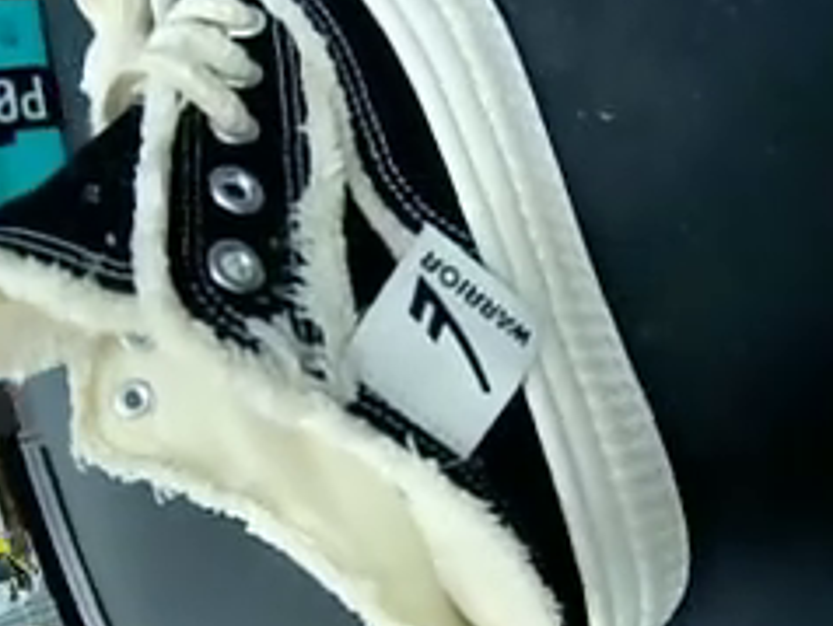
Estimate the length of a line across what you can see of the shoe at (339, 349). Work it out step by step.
True size ≈ 14.1 cm
Edge pixels: (228, 515), (528, 72)
Apparent size = √((528 - 228)² + (515 - 72)²) = 535 px
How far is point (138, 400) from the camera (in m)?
0.185
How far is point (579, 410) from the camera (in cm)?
16.1
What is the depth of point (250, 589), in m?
0.382
